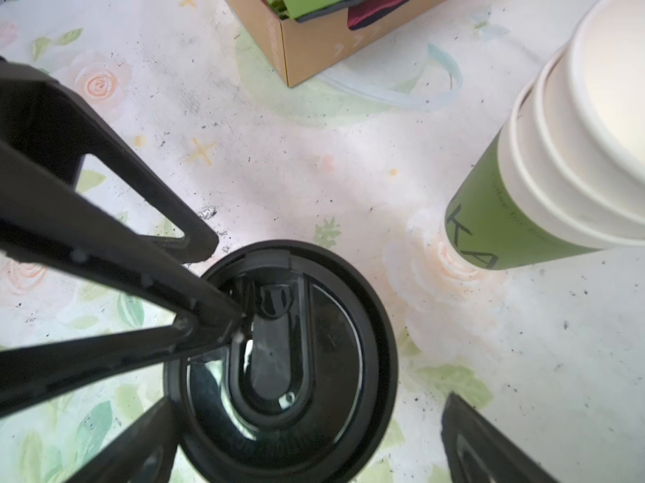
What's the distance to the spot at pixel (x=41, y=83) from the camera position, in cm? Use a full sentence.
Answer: From where the picture was taken, the spot at pixel (x=41, y=83) is about 9.2 centimetres away.
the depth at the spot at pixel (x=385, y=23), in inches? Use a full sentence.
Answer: From the viewpoint of this photo, the spot at pixel (x=385, y=23) is 10.9 inches away.
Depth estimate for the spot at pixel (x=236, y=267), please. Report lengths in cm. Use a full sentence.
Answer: The distance between the lens and the spot at pixel (x=236, y=267) is 10.8 centimetres.
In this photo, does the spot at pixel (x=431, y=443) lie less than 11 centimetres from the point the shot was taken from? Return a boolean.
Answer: false
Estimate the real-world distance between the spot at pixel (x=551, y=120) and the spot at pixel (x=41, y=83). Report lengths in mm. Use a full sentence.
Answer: The Euclidean distance from the spot at pixel (x=551, y=120) to the spot at pixel (x=41, y=83) measures 183 millimetres.
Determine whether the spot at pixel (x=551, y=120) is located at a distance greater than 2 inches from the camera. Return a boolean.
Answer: true
